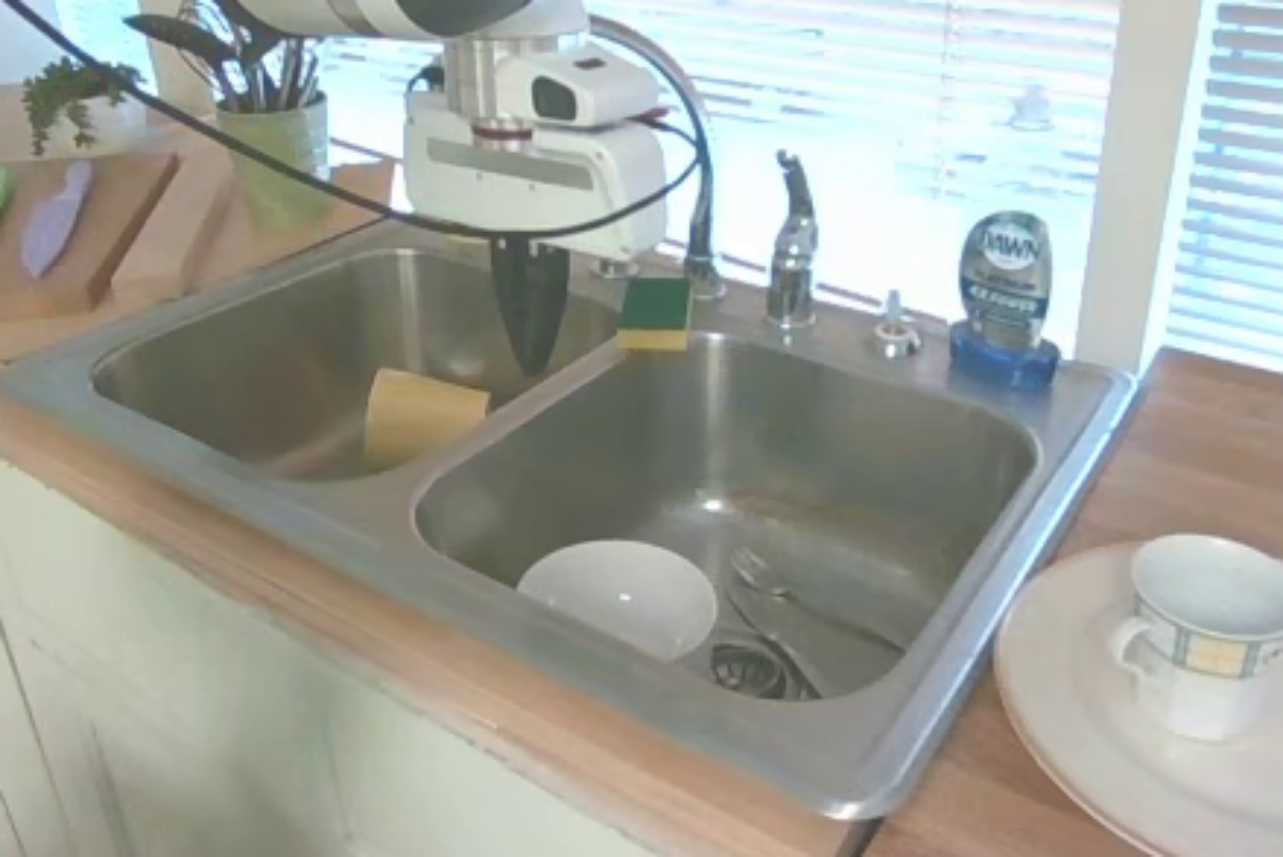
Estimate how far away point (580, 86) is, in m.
0.634
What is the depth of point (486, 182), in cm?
71.3
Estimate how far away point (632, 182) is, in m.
0.645
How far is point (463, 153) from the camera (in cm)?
72.3
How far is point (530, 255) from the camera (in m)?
0.717
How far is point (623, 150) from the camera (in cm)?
64.2
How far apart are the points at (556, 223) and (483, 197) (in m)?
0.063
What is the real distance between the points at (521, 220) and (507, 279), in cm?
5.2
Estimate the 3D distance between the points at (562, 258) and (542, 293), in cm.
2.6
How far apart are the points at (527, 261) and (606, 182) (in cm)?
10.4
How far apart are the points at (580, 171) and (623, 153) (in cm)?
3.5
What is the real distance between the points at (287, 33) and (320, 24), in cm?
4.2
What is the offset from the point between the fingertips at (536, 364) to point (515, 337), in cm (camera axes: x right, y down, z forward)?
-1.2, -1.8, -1.2
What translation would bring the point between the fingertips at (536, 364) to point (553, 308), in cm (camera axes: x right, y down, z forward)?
1.4, -3.7, -2.3
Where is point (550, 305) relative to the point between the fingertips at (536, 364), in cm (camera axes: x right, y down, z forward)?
1.2, -3.9, -2.6
